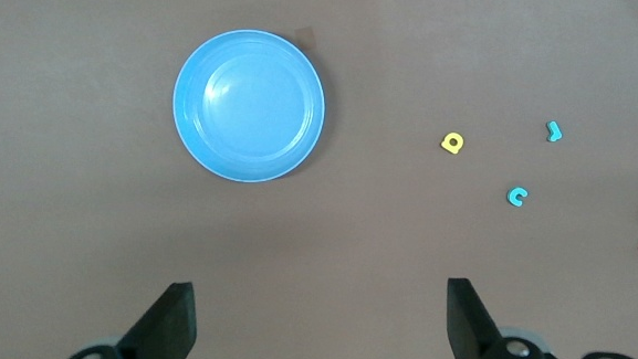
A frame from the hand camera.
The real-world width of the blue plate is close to 0.199 metres.
